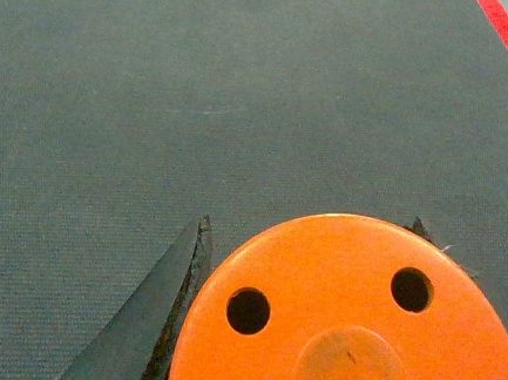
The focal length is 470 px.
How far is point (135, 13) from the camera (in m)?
0.422
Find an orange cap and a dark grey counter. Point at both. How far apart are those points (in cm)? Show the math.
Orange cap: pixel (347, 318), depth ≈ 6.4 cm
Dark grey counter: pixel (171, 47), depth ≈ 39.1 cm
Difference in the image plane ≈ 12.8 cm
Depth difference = 39.1 − 6.4 = 32.7 cm
Distance = √(difference in the image plane² + depth difference²) = √(12.8² + 32.7²) = 35.1 cm
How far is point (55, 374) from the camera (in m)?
0.217
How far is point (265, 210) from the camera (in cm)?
28.7
